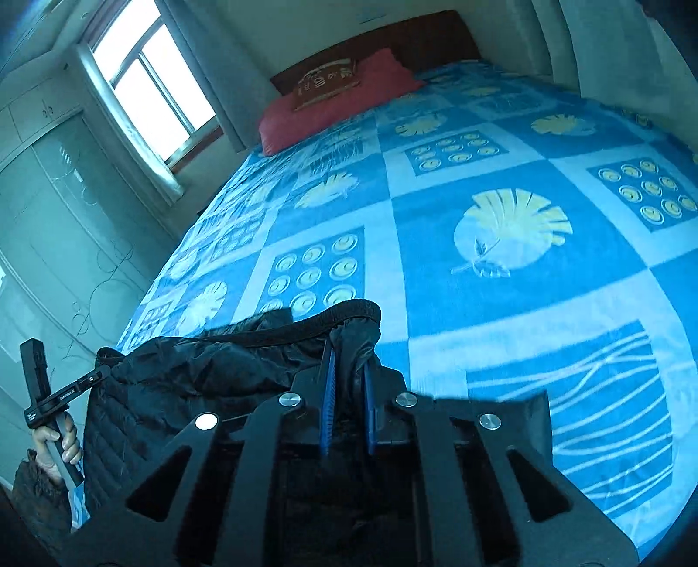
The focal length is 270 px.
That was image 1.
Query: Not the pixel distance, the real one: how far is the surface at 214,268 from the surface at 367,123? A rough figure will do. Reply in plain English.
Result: approx 0.64 metres
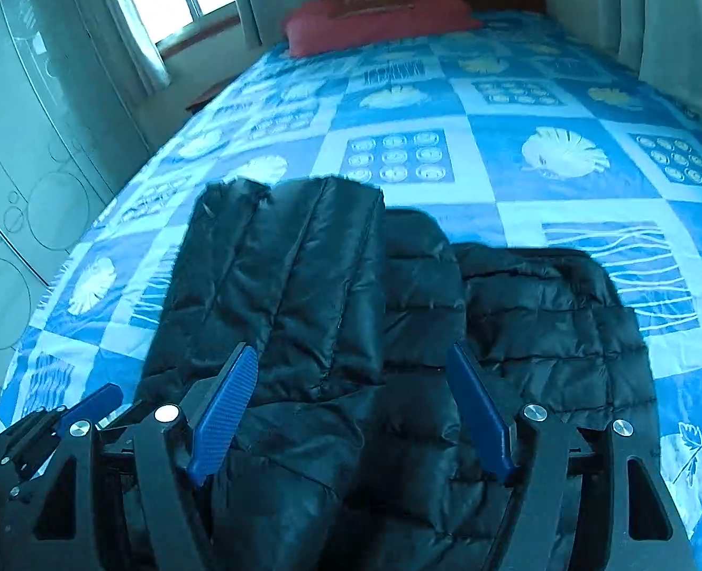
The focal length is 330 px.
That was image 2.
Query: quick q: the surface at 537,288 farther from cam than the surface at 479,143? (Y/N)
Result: N.
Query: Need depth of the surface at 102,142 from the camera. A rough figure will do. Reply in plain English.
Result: 1.63 metres, roughly.
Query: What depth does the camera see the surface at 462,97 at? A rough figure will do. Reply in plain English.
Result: Around 0.51 metres.
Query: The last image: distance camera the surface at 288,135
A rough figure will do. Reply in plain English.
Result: It's about 0.57 metres away.
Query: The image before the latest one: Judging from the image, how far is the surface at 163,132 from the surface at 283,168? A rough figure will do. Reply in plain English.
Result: Roughly 1.73 metres in a straight line.
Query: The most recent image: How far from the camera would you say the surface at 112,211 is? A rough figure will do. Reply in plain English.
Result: It's about 0.60 metres away.
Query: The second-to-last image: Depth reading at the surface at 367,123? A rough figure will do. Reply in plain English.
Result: 0.76 metres.
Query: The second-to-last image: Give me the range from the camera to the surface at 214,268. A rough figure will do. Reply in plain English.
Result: 0.52 metres.
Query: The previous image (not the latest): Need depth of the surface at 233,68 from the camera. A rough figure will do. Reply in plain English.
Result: Close to 1.09 metres.
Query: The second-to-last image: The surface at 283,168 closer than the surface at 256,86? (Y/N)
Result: Y.
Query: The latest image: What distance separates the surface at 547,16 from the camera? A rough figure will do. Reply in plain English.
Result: 0.92 metres from the camera.
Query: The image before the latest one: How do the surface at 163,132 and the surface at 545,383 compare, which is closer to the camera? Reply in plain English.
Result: Going with the surface at 545,383.
